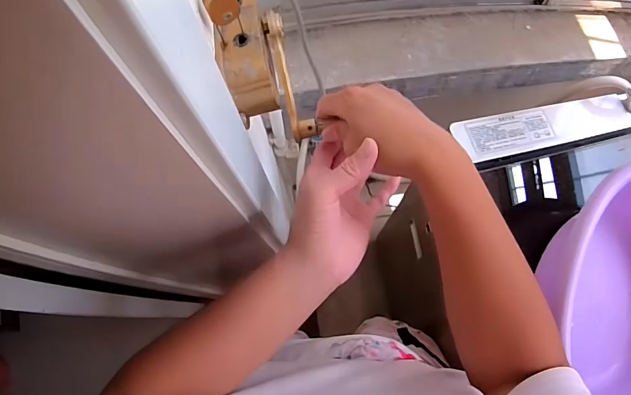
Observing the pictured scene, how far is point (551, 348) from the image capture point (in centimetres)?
26.3

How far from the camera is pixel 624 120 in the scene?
1.931 feet

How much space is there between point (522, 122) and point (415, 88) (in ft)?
0.638

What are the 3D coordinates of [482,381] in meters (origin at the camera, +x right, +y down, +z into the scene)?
(0.133, 0.145, 0.281)

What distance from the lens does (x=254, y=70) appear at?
0.981 feet

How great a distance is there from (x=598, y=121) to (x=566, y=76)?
184 millimetres

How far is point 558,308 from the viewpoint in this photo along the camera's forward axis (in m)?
0.345

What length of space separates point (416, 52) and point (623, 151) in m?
1.081

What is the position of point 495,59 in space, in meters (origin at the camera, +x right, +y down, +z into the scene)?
(0.323, -0.239, 0.648)

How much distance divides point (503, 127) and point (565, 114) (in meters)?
0.134

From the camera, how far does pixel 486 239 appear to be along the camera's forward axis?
0.920 ft

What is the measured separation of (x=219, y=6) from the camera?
262 millimetres

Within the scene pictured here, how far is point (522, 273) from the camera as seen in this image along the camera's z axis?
0.899 ft

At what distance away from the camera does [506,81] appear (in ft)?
2.302

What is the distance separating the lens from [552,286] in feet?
1.184

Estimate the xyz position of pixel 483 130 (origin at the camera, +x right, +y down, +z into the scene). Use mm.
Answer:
(249, -96, 566)
